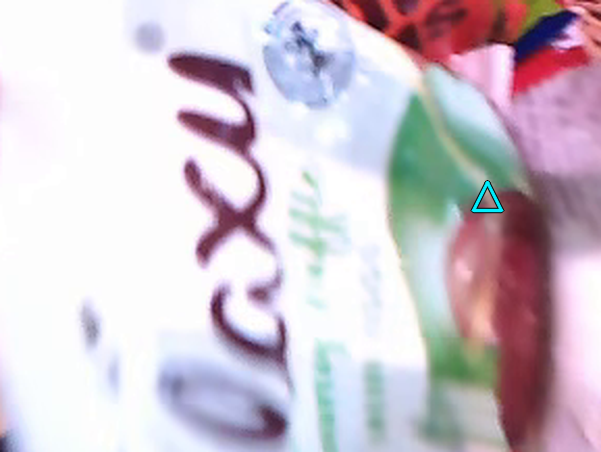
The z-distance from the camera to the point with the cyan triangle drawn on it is 147 mm.
